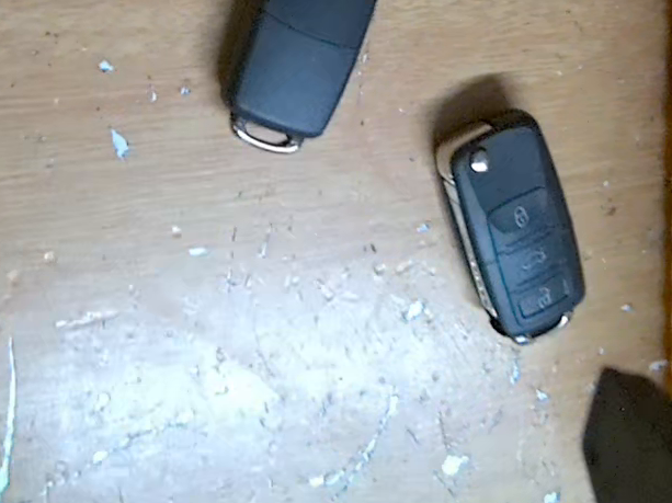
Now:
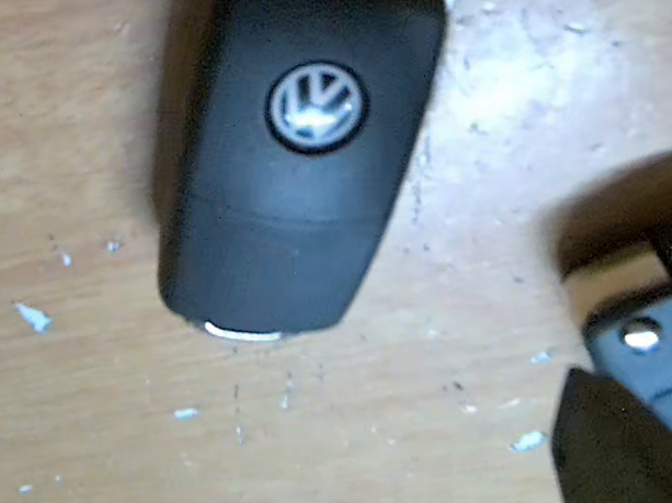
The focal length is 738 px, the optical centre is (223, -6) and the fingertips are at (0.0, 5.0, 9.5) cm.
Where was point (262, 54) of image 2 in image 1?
out of view
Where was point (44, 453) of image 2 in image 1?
[87, 283]
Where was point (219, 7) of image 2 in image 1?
out of view
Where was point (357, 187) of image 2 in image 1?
[347, 24]
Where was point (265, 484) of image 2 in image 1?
[238, 338]
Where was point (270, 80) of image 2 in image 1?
out of view
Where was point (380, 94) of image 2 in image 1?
out of view
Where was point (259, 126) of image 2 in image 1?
out of view
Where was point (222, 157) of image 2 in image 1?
out of view
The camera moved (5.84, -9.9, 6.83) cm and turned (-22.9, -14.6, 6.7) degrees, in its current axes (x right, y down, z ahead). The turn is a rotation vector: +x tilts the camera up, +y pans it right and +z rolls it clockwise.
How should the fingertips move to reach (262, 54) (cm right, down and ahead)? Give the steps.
Same point in image 1: out of view, so can't triangulate
Estimated depth ≈ 9.1 cm
Right of the camera = (x − centre x) × depth ÷ focal length = (262 − 223) × 9.1 ÷ 738 = 0.5 cm
Down from the camera = (y − centre y) × depth ÷ focal length = (54 − (-6)) × 9.1 ÷ 738 = 0.7 cm
From the fingertips = (right, down, depth) − fingertips = (0.5, 0.7, 9.1) − (0.0, 5.0, 9.5) = (0.5, -4.3, -0.4) cm
Between the fingers? no
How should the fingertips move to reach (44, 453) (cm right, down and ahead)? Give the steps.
Same point in image 1: (87, 283)
Lens distortion: small
Corrected for the turn = (87, 283) rotated by (22.9, 14.6, -6.7) degrees = (297, -26)
Parallax in y = -26 − 453 = -479 px
Pixels from centre = -26 − (-6) = -20 px
Depth = (focal length × move down − pixels from centre × move ahead) ÷ parallax = (738 × (-9.9) − (-20) × 6.83) ÷ (-479) = (-7306.2 − (-136.6)) ÷ (-479) = -7169.6 ÷ (-479) = 15.0 cm
Right of the camera ≈ -3.7 cm
Down from the camera ≈ 8.8 cm
From the fingertips = (right, down, depth) − fingertips = (-3.7, 8.8, 15.0) − (0.0, 5.0, 9.5) = (-3.7, 3.8, 5.5) cm
Between the fingers? no
